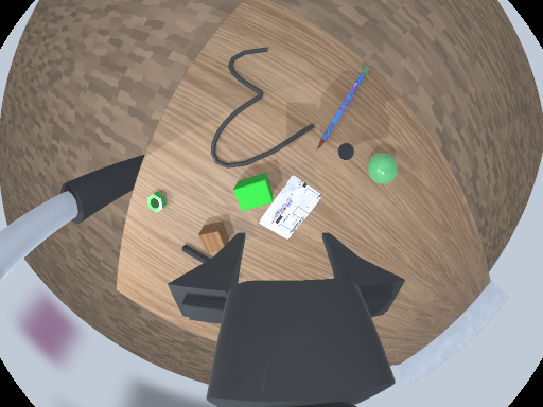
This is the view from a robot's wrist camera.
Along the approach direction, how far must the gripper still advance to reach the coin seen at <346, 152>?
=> Measured along the approach axis, the fingertips are short of the coin seen at <346, 152> by 12.4 centimeters.
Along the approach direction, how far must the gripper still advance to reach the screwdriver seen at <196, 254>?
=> Measured along the approach axis, the fingertips are short of the screwdriver seen at <196, 254> by 10.5 centimeters.
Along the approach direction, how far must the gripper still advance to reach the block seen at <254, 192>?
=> Measured along the approach axis, the fingertips are short of the block seen at <254, 192> by 8.2 centimeters.
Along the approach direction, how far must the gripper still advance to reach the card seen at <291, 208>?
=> Measured along the approach axis, the fingertips are short of the card seen at <291, 208> by 12.1 centimeters.
